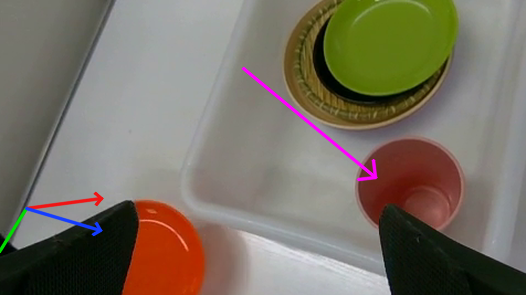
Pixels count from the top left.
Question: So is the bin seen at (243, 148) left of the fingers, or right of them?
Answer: Left

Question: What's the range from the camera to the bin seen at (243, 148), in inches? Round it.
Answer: 20 in

